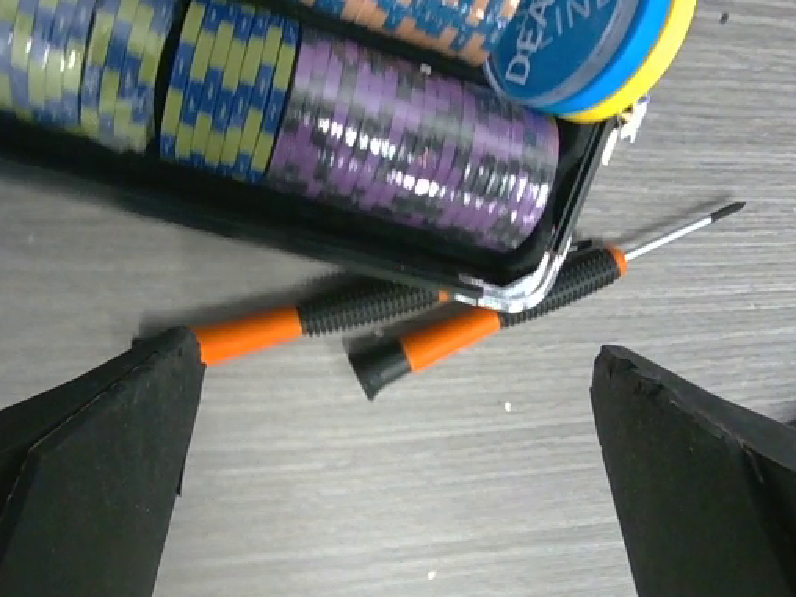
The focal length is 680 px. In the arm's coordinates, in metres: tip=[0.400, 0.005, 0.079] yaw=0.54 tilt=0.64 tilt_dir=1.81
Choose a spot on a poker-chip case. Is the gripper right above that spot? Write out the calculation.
Poker-chip case: pixel (403, 243)
Where the gripper would land: (355, 278)
Gap right in the image ~ 0.010 m
Gap up in the image ~ 0.016 m
Image right, in the arm's axes = (cos(yaw), sin(yaw)) = (cos(0.54), sin(0.54)) = (0.858, 0.514)
Image up, in the arm's axes = (-sin(yaw), cos(yaw)) = (-0.514, 0.858)
Move = gap right * image right + gap up * image up = 0.010 * (0.858, 0.514) + 0.016 * (-0.514, 0.858) = (0.000, 0.019) m
New position = tip + move = (0.400, 0.005) + (0.000, 0.019) = (0.400, 0.024) m
Length of the move = sqrt(0.000**2 + 0.019**2) = 0.019 m
Lined up (within 0.02 m)? 0.019 < 0.02, so yes
